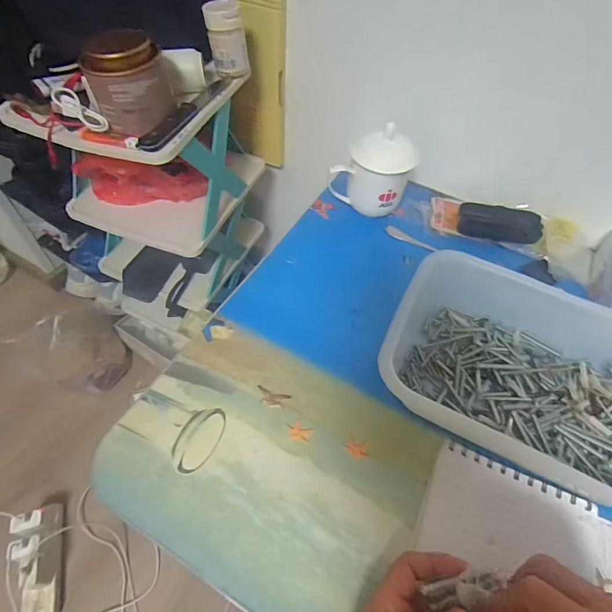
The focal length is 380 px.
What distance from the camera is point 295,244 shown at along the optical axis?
0.53m

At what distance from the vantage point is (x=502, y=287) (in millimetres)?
444

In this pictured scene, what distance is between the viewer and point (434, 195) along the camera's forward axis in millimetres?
619

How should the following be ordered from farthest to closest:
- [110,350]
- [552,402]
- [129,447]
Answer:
[110,350], [552,402], [129,447]

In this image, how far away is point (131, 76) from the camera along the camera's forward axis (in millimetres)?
426

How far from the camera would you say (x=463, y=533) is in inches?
13.15

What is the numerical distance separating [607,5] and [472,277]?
0.41 meters

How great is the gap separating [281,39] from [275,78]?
0.179ft

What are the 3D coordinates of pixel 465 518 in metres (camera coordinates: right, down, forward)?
(0.142, 0.190, 0.341)

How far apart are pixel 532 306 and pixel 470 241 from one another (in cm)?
14.8

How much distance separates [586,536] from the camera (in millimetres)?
339

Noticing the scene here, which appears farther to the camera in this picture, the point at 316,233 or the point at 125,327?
the point at 125,327

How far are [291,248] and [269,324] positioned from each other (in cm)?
12.4

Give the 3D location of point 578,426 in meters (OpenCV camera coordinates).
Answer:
(0.273, 0.121, 0.384)

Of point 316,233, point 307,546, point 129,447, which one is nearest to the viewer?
point 307,546

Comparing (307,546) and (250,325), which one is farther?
(250,325)

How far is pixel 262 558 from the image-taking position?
31.8 centimetres

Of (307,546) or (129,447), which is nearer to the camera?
(307,546)

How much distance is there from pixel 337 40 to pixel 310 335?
0.48 metres

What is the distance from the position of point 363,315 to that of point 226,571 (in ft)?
0.98

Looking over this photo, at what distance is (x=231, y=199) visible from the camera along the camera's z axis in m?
0.62

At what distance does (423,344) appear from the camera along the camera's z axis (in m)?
0.45

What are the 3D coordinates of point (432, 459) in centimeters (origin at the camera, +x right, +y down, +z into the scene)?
(12.4, 15.0, 37.4)
